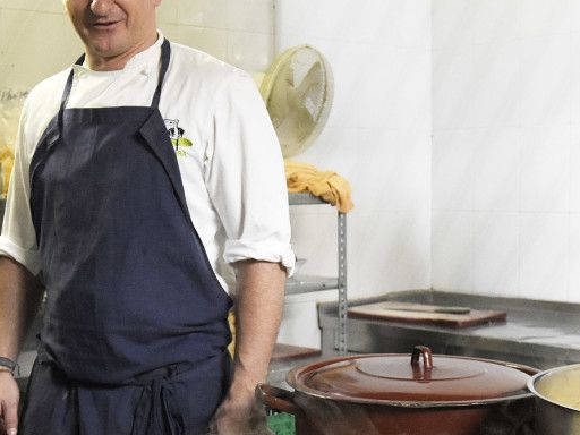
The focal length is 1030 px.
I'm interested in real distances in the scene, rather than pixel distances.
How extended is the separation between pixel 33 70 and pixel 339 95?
140cm

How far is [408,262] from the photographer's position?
4.63m

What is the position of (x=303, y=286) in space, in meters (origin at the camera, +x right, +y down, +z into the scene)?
(0.05, 0.25, 3.74)

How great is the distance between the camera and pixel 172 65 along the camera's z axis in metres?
2.16

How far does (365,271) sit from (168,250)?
252cm

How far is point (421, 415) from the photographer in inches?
50.8

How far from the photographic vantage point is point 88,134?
210 centimetres

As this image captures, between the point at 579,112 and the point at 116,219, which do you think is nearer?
the point at 116,219

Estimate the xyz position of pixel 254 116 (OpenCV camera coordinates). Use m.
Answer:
(-0.07, -0.20, 2.12)

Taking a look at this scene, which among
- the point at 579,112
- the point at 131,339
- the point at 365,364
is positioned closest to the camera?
the point at 365,364

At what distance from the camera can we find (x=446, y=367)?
1.51 metres

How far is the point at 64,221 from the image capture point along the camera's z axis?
6.81 feet

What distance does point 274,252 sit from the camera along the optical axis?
208 cm

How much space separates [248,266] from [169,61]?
46 centimetres

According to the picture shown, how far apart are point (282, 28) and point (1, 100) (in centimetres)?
124

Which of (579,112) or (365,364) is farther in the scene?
(579,112)

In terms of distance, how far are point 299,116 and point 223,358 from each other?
1773 millimetres

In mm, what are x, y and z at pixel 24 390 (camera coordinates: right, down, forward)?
(-846, 550, 3209)

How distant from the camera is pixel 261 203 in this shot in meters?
2.08

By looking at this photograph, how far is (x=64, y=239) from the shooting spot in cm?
207

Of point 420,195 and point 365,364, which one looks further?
point 420,195

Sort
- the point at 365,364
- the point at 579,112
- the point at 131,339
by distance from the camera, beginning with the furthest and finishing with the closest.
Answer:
the point at 579,112 → the point at 131,339 → the point at 365,364

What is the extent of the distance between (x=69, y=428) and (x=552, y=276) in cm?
267
